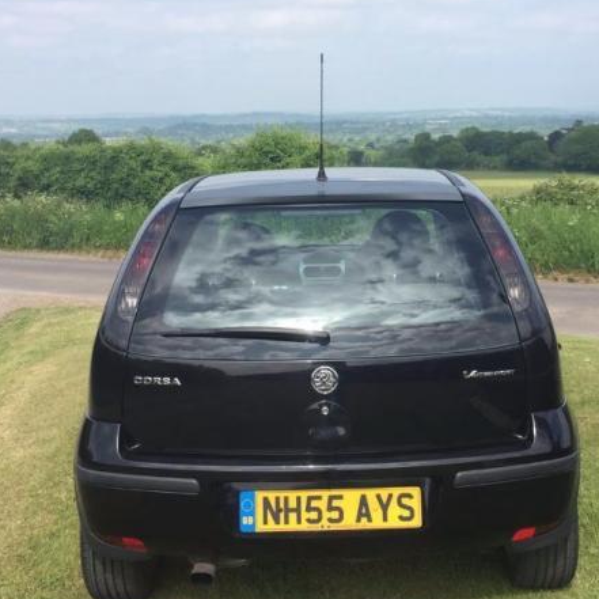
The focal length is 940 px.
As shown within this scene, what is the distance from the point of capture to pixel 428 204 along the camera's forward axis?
3307mm

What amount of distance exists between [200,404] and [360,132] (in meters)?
17.8

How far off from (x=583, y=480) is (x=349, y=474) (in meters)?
2.02

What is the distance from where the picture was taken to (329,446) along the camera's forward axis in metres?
2.99

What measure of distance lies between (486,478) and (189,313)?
109 centimetres

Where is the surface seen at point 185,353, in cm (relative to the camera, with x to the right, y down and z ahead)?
(-36, 17, 303)

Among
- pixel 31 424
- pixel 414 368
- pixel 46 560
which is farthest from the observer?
pixel 31 424

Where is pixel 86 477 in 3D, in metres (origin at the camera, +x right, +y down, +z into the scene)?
(-0.69, 0.58, 3.16)

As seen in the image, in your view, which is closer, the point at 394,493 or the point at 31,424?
the point at 394,493

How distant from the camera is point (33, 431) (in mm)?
5917

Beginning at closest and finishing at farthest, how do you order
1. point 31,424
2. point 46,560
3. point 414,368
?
1. point 414,368
2. point 46,560
3. point 31,424

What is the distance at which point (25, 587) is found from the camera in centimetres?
376

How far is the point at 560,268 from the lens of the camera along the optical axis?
51.3ft

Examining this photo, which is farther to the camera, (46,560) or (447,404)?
(46,560)

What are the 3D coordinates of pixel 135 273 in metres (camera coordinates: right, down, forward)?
(-0.56, -0.09, 3.23)

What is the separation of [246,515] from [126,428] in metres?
0.48

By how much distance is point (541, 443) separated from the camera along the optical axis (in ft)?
10.0

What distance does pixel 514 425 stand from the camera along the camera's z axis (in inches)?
120

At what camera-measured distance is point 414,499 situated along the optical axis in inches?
118

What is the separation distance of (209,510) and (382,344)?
75 cm

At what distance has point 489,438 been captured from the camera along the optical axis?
304 cm

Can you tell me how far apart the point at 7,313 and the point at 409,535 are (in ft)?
33.1

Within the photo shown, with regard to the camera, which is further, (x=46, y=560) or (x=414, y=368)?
(x=46, y=560)
